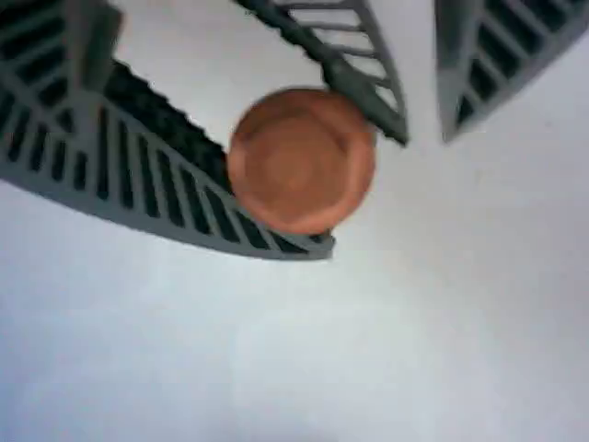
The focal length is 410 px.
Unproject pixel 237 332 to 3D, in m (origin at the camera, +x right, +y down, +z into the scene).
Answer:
(-0.033, 0.066, 0.241)

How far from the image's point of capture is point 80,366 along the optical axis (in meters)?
0.231

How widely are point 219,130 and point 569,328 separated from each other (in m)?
0.249

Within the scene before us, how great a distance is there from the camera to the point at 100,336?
234mm

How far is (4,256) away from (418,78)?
0.861 feet

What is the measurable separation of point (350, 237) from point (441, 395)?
0.110m

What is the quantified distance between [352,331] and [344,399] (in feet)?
0.127

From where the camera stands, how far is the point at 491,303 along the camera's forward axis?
10.15 inches

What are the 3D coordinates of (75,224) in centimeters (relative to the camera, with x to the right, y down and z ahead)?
(-12.3, 0.3, 23.6)

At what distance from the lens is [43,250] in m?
0.233

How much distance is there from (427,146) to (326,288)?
4.23 inches

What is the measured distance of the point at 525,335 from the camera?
0.259m

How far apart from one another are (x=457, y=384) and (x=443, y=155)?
0.140 meters

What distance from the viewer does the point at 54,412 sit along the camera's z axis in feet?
0.747

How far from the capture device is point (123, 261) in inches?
9.34

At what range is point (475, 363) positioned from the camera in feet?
0.835

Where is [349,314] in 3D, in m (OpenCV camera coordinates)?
(0.033, 0.057, 0.248)

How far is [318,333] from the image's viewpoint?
24.6 cm
